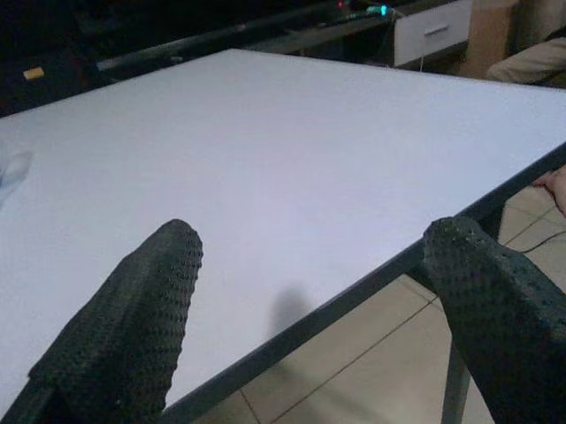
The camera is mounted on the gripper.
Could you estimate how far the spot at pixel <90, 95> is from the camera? 26.0 inches
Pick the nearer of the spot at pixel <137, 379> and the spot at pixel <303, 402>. The spot at pixel <137, 379>
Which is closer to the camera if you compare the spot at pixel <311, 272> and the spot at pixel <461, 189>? The spot at pixel <311, 272>
